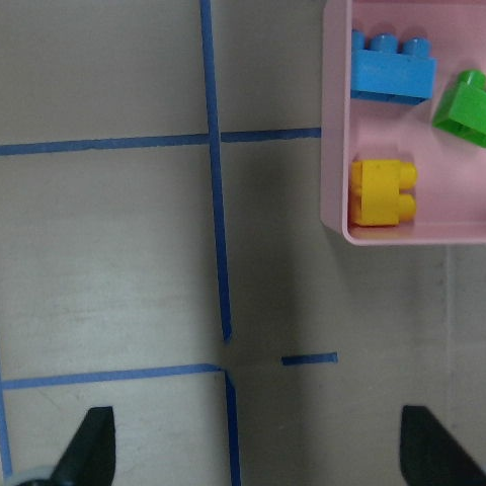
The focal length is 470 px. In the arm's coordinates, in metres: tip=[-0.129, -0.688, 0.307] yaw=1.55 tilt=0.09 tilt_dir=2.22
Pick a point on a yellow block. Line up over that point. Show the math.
Yellow block: pixel (378, 203)
Where the gripper would land: (215, 284)
Offset right in the picture ≈ 0.154 m
Offset up in the picture ≈ 0.079 m
Picture right, in the arm's axes = (cos(yaw), sin(yaw)) = (cos(1.55), sin(1.55)) = (0.021, 1.000)
Picture up, in the arm's axes = (-sin(yaw), cos(yaw)) = (-1.000, 0.021)
Move = offset right * picture right + offset up * picture up = 0.154 * (0.021, 1.000) + 0.079 * (-1.000, 0.021) = (-0.076, 0.156) m
Target = tip + move = (-0.129, -0.688) + (-0.076, 0.156) = (-0.205, -0.532) m
Distance to move = sqrt((-0.076)^2 + 0.156^2) = 0.174 m
Lined up before moving (within 0.02 m)? 0.174 >= 0.02, so no
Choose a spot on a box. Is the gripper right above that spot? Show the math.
Box: pixel (479, 194)
Where the gripper would land: (215, 284)
Offset right in the picture ≈ 0.277 m
Offset up in the picture ≈ 0.087 m
Picture right, in the arm's axes = (cos(yaw), sin(yaw)) = (cos(1.55), sin(1.55)) = (0.021, 1.000)
Picture up, in the arm's axes = (-sin(yaw), cos(yaw)) = (-1.000, 0.021)
Move = offset right * picture right + offset up * picture up = 0.277 * (0.021, 1.000) + 0.087 * (-1.000, 0.021) = (-0.081, 0.279) m
Target = tip + move = (-0.129, -0.688) + (-0.081, 0.279) = (-0.210, -0.409) m
Distance to move = sqrt((-0.081)^2 + 0.279^2) = 0.291 m
Lined up (within 0.02 m)? 0.291 >= 0.02, so no
